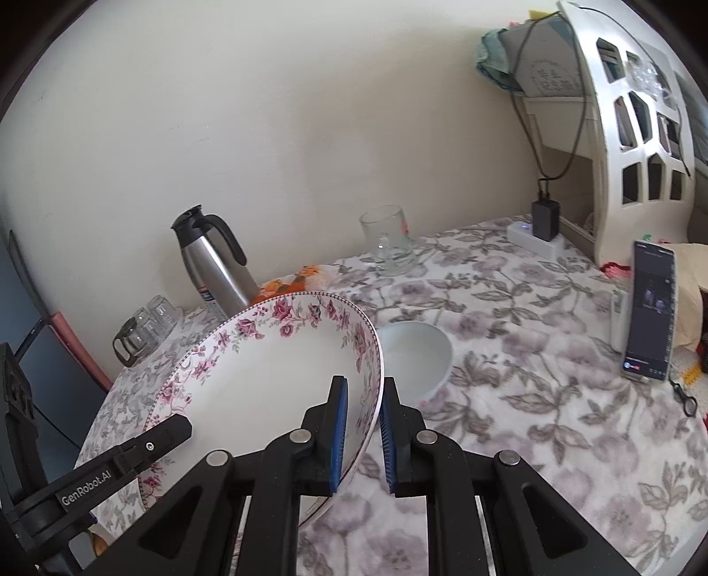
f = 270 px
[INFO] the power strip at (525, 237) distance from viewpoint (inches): 17
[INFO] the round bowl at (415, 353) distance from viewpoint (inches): 12
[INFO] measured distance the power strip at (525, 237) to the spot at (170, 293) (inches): 40
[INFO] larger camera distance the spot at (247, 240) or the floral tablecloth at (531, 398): spot at (247, 240)
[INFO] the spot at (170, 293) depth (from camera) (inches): 30
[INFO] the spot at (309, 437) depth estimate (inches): 3
